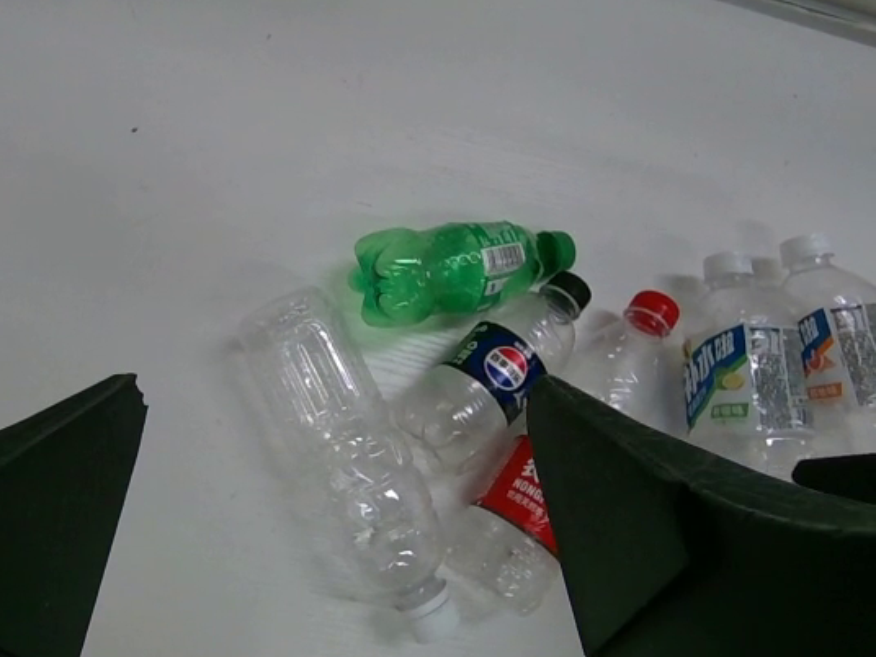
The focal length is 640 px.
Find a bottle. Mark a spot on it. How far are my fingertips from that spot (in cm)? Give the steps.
Where the fingertips would meet: pixel (332, 387), depth ≈ 14.9 cm
Bottle: pixel (314, 381), depth ≈ 41.4 cm
Forward = object depth - fingertip depth = 41.4 - 14.9 = 26.5 cm
Right of the fingertips ≈ -2.2 cm
Down from the fingertips ≈ 2.5 cm
Total distance = sqrt(forward^2 + right^2 + down^2) = sqrt(26.5^2 + (-2.2)^2 + 2.5^2) = 26.7 cm
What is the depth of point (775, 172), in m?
0.52
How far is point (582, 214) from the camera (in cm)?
48.0
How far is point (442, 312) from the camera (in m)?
0.41
